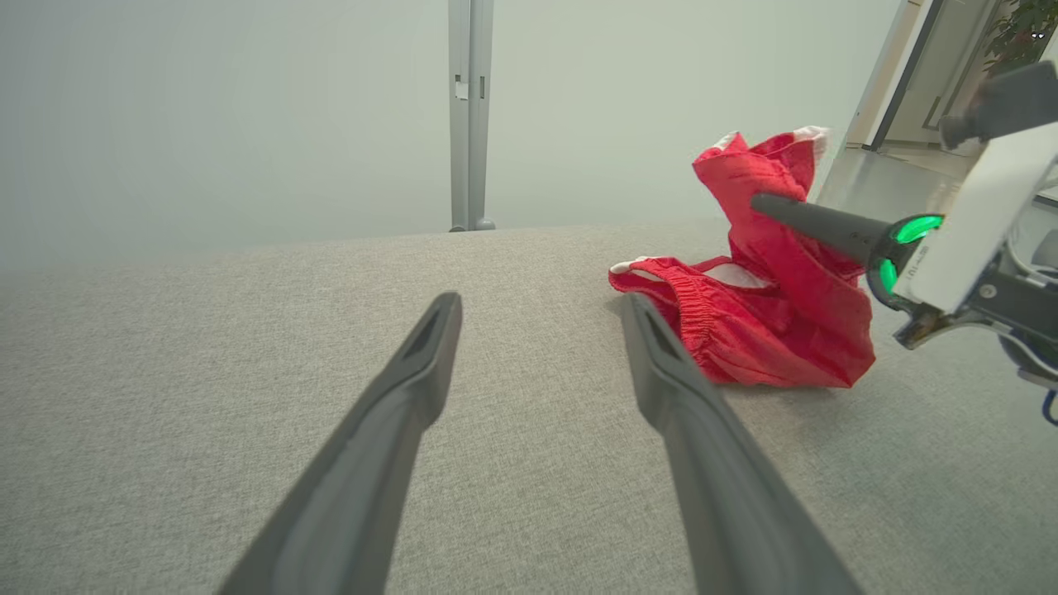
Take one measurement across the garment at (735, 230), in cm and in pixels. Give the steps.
Physical size ≈ 17.2 cm
Edges: (728, 136), (747, 384)
Size in the image = √((747 - 728)² + (384 - 136)²) = 249 px
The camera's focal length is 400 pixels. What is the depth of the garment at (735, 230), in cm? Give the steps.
Distance from the camera = focal length · physical size / size in the image = 400 · 17.2 / 249 = 27.6 cm
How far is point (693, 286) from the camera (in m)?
0.27
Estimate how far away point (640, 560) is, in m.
0.18
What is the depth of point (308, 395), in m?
0.23
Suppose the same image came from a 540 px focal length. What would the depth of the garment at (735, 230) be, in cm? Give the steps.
Distance from the camera = focal length · physical size / size in the image = 540 · 17.2 / 249 = 37.3 cm
